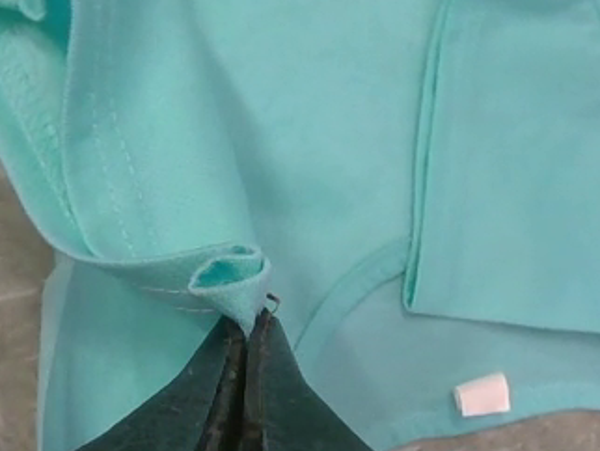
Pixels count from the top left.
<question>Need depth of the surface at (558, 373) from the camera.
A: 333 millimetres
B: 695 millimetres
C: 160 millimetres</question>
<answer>A</answer>
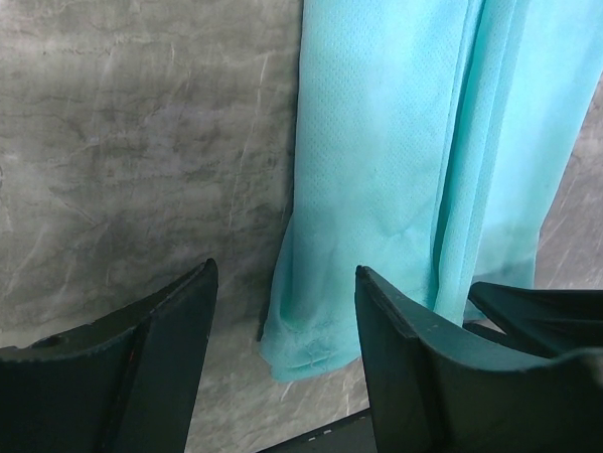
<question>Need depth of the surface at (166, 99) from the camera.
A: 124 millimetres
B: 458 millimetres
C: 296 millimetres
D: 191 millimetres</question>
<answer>A</answer>
